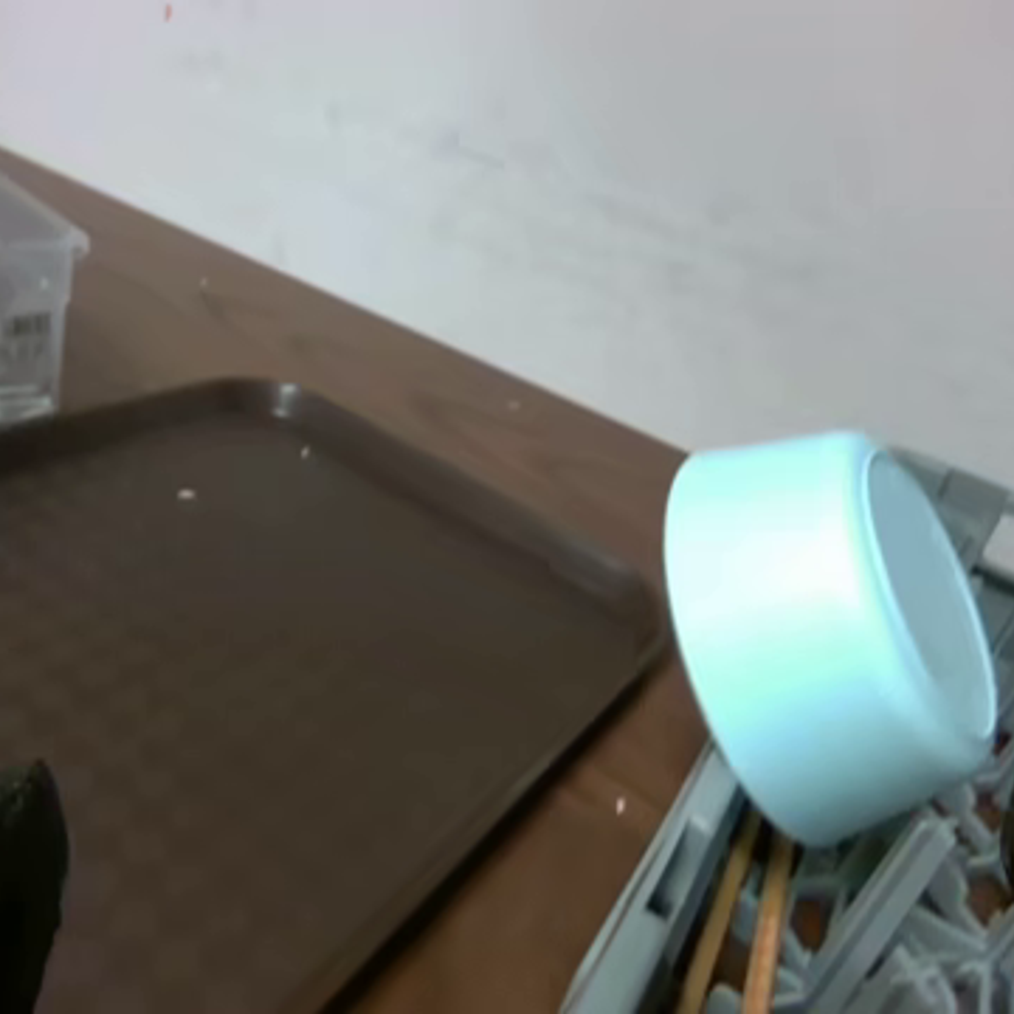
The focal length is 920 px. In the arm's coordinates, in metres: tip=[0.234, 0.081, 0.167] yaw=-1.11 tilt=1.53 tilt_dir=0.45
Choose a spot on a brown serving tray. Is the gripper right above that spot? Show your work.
Brown serving tray: pixel (176, 592)
Going straight down, the gripper lands: below the image
Error right in the image ~ -0.121 m
Error up in the image ~ 0.252 m
Image right, in the arm's axes = (cos(yaw), sin(yaw)) = (cos(-1.11), sin(-1.11)) = (0.445, -0.896)
Image up, in the arm's axes = (-sin(yaw), cos(yaw)) = (0.896, 0.445)
Move = error right * image right + error up * image up = -0.121 * (0.445, -0.896) + 0.252 * (0.896, 0.445) = (0.172, 0.221) m
New position = tip + move = (0.234, 0.081) + (0.172, 0.221) = (0.406, 0.302) m
Length of the move = sqrt(0.172**2 + 0.221**2) = 0.280 m
Lined up (within 0.02 m)? 0.280 >= 0.02, so no
